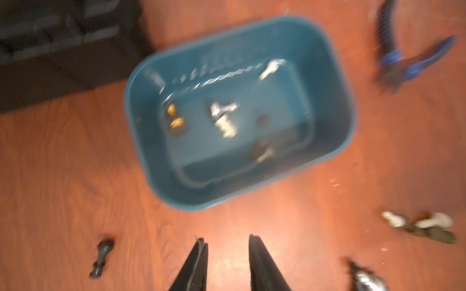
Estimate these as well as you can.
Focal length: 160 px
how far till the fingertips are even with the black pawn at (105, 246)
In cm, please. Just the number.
7.2
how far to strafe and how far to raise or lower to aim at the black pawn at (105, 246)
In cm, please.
left by 16.2, down by 11.5
